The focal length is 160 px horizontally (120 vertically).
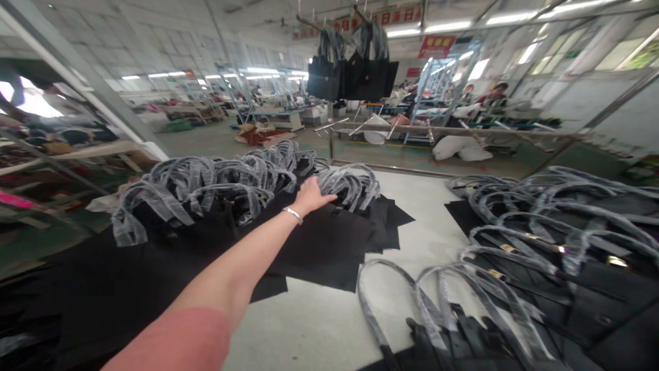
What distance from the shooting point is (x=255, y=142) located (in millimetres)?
3825

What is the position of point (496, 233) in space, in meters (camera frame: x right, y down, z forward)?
(0.554, 0.205, 0.543)

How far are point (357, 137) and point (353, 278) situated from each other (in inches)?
159.57

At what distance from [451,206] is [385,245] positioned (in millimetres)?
444

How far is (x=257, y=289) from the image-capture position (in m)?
0.470

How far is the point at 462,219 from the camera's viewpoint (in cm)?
69.0

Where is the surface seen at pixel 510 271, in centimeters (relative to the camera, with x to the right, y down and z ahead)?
(52.6, 32.5, 47.2)

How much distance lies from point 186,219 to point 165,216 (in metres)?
0.081

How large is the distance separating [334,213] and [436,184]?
691mm

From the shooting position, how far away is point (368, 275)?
48.9 cm

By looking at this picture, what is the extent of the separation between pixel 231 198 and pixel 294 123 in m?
4.701

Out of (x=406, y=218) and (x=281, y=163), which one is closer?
(x=406, y=218)

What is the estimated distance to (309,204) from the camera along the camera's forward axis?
1.247 ft

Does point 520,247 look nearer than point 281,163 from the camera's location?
Yes

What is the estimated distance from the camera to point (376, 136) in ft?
11.557

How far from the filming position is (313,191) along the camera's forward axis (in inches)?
16.53

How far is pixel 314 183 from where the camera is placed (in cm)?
44.4

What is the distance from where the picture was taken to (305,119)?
16.698 ft

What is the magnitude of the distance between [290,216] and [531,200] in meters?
0.848

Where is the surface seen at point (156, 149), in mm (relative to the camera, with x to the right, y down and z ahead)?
(-628, -182, 581)
